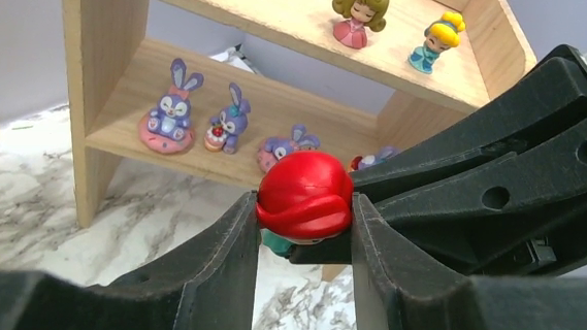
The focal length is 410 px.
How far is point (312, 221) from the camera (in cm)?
12.8
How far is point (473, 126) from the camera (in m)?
0.160
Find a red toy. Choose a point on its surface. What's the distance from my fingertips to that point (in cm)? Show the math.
Where the fingertips would meet: pixel (306, 202), depth ≈ 14.9 cm
Red toy: pixel (305, 192), depth ≈ 13.2 cm
Forward = object depth - fingertip depth = 13.2 - 14.9 = -1.7 cm
Right of the fingertips ≈ 0.1 cm
Down from the fingertips ≈ -0.5 cm
Distance = √(forward² + right² + down²) = √((-1.7)² + 0.1² + (-0.5)²) = 1.8 cm
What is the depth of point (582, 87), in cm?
13.9
